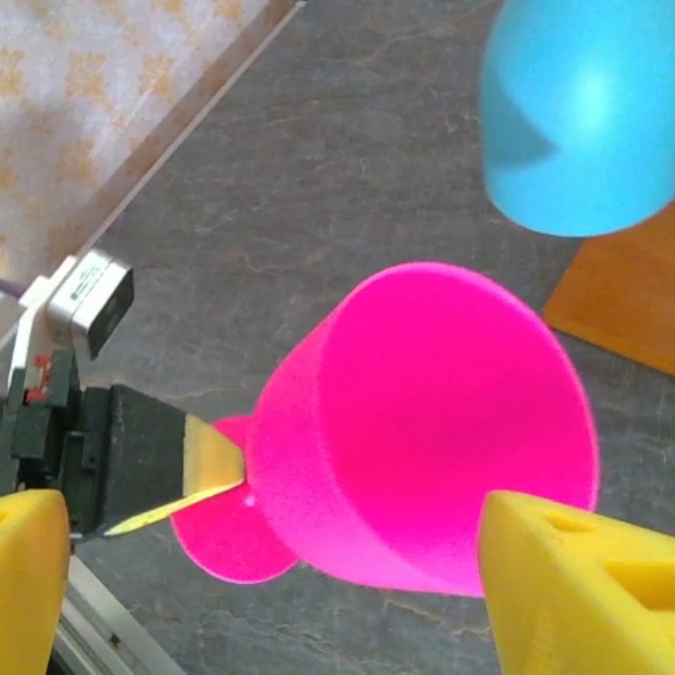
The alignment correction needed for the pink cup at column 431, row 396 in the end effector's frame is 2.0 inches right and 1.8 inches down.
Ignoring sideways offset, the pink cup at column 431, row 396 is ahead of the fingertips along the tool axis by 3.8 inches.
